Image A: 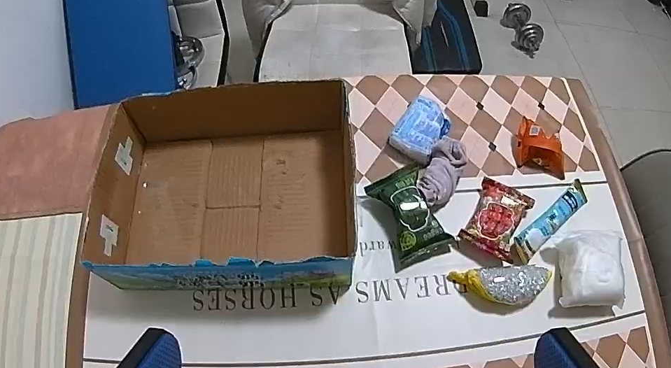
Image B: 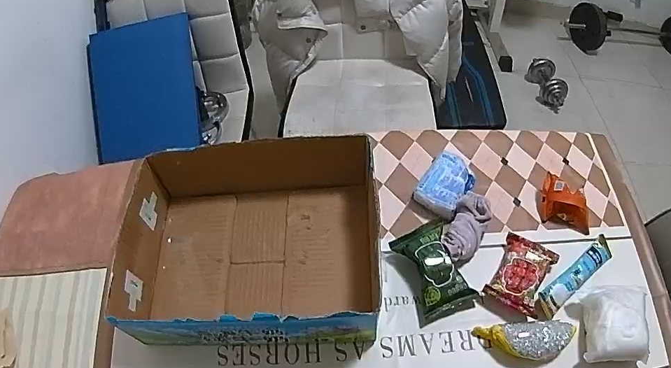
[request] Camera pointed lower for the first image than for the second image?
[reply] Yes.
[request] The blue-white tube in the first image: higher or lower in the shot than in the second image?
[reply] Higher.
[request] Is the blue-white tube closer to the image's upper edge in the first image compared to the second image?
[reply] Yes.
